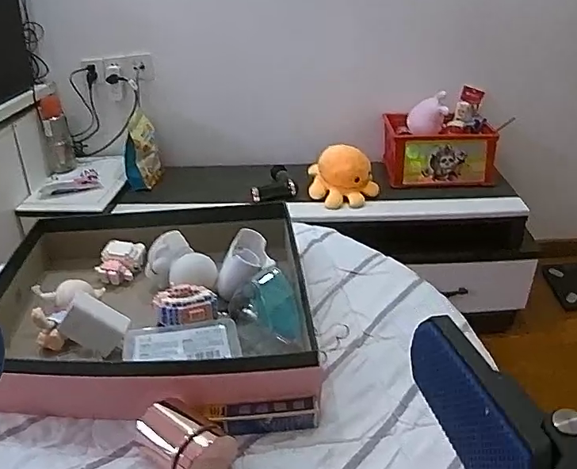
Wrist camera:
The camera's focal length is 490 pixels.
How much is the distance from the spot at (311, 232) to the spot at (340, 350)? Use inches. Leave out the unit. 7.9
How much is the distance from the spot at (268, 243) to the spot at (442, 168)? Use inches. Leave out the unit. 38.3
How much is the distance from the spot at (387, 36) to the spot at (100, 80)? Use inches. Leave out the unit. 36.9
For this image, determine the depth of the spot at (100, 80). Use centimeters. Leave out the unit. 145.8
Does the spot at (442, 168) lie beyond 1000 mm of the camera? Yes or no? yes
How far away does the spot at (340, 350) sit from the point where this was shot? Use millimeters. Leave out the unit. 398
